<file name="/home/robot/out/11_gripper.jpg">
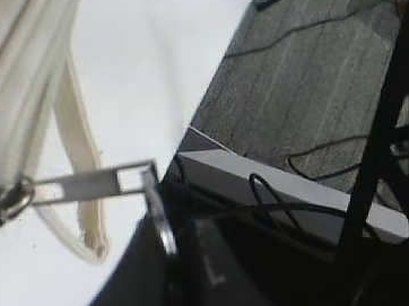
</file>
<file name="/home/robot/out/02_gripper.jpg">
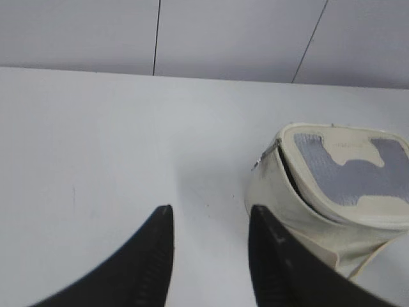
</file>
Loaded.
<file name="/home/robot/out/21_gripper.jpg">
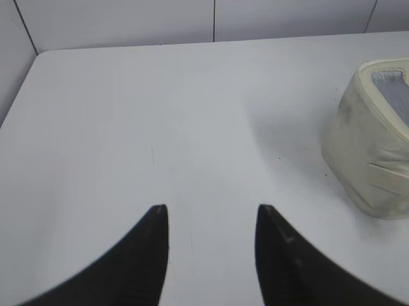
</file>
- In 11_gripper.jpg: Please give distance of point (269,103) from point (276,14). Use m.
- 0.188 m.
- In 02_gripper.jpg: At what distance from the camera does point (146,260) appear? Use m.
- 0.080 m.
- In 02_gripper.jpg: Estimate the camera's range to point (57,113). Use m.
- 0.539 m.
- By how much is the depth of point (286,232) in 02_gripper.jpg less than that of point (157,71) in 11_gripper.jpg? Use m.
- 0.199 m.
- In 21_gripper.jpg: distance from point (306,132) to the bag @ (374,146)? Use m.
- 0.163 m.
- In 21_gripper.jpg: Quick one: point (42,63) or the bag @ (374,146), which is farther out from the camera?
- Point (42,63).
